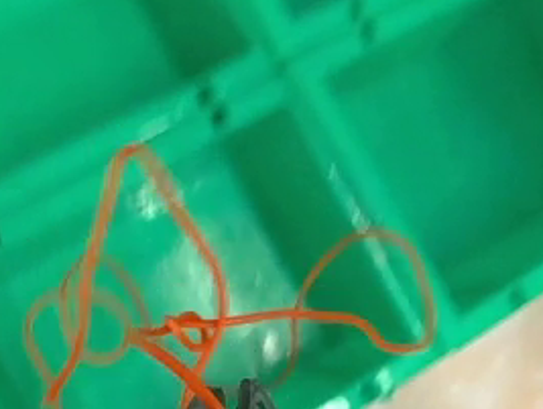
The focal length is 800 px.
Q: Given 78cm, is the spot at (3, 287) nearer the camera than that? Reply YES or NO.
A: YES
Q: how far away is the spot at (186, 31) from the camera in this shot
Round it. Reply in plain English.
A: The depth is 34cm.
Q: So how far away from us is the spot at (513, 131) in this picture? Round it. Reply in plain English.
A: Its depth is about 40cm.
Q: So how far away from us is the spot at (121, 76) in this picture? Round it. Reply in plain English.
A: 36cm.
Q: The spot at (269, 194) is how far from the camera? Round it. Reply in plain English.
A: The camera is 35cm from the spot at (269, 194).
